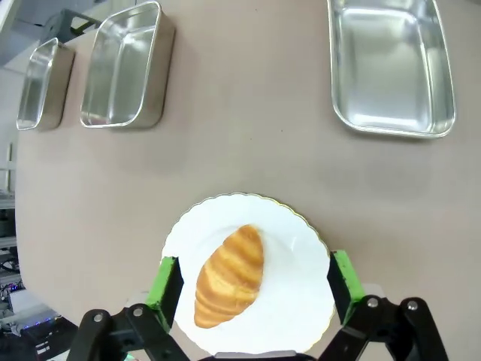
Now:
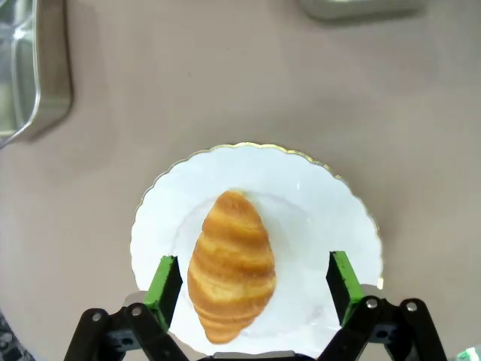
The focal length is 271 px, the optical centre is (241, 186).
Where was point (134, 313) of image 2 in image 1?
on the gripper
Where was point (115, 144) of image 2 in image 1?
[182, 163]
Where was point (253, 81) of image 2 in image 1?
[290, 159]
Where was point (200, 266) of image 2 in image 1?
[212, 265]
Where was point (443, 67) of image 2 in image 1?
[428, 188]
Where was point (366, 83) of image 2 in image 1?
[364, 185]
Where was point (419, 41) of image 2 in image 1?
[416, 165]
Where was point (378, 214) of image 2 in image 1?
hidden
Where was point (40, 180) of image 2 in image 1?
[110, 161]
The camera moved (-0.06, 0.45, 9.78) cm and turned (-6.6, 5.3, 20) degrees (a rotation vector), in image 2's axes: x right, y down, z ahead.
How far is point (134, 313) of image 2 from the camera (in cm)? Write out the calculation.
Match in image 1: it moves with the camera, so can't triangulate
Depth ≈ 9.9 cm
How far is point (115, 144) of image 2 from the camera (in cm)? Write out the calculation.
Match in image 1: (182, 163)
Lens distortion: too large to triangulate
Depth ≈ 23.3 cm
